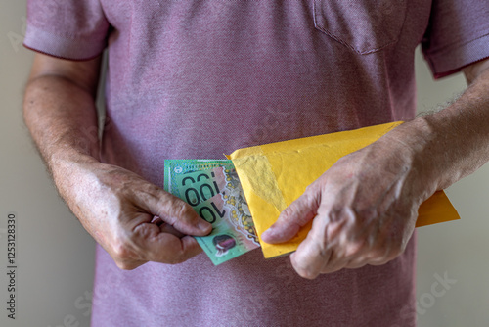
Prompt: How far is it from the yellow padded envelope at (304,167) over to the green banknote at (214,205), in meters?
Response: Roughly 0.085 meters.

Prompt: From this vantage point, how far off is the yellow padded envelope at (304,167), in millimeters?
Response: Roughly 497 millimeters.

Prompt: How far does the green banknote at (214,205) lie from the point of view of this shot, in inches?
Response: Roughly 19.8 inches.

